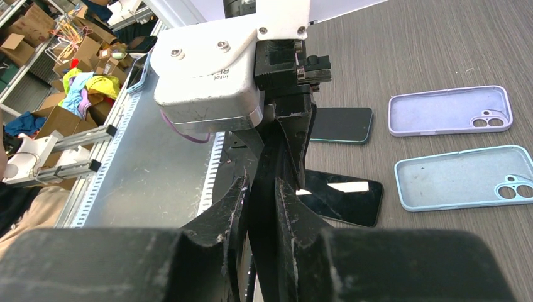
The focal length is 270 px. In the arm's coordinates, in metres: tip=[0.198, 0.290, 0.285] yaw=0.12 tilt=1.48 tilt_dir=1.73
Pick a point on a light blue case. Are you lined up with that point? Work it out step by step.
Light blue case: at (480, 177)
Going straight down, the gripper lands at: (262, 182)
Error right in the picture ≈ 0.186 m
Error up in the picture ≈ 0.096 m
Picture right, in the arm's axes = (cos(yaw), sin(yaw)) = (cos(0.12), sin(0.12)) = (0.993, 0.120)
Picture up, in the arm's axes = (-sin(yaw), cos(yaw)) = (-0.120, 0.993)
Move = error right × picture right + error up × picture up = 0.186 × (0.993, 0.120) + 0.096 × (-0.120, 0.993) = (0.173, 0.118) m
Goal = tip + move = (0.198, 0.290) + (0.173, 0.118) = (0.371, 0.408) m
Length of the move = √(0.173² + 0.118²) = 0.209 m
Lined up (within 0.02 m)? 0.209 ≥ 0.02, so no
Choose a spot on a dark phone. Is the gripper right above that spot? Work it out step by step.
Dark phone: at (341, 197)
Going straight down, the gripper lands at: (262, 182)
Error right in the picture ≈ 0.009 m
Error up in the picture ≈ 0.101 m (measured parallel to the ground, though from here the point appears below the landing spot)
Picture right, in the arm's axes = (cos(yaw), sin(yaw)) = (cos(0.12), sin(0.12)) = (0.993, 0.120)
Picture up, in the arm's axes = (-sin(yaw), cos(yaw)) = (-0.120, 0.993)
Move = error right × picture right + error up × picture up = 0.009 × (0.993, 0.120) + 0.101 × (-0.120, 0.993) = (-0.003, 0.101) m
Goal = tip + move = (0.198, 0.290) + (-0.003, 0.101) = (0.195, 0.391) m
Length of the move = √((-0.003)² + 0.101²) = 0.101 m
Lined up (within 0.02 m)? 0.101 ≥ 0.02, so no
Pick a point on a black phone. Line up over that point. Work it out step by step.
Black phone: at (343, 124)
Going straight down, the gripper lands at: (262, 182)
Error right in the picture ≈ 0.032 m
Error up in the picture ≈ 0.232 m
Picture right, in the arm's axes = (cos(yaw), sin(yaw)) = (cos(0.12), sin(0.12)) = (0.993, 0.120)
Picture up, in the arm's axes = (-sin(yaw), cos(yaw)) = (-0.120, 0.993)
Move = error right × picture right + error up × picture up = 0.032 × (0.993, 0.120) + 0.232 × (-0.120, 0.993) = (0.004, 0.234) m
Goal = tip + move = (0.198, 0.290) + (0.004, 0.234) = (0.202, 0.524) m
Length of the move = √(0.004² + 0.234²) = 0.234 m
Lined up to begin with (within 0.02 m)? 0.234 ≥ 0.02, so no
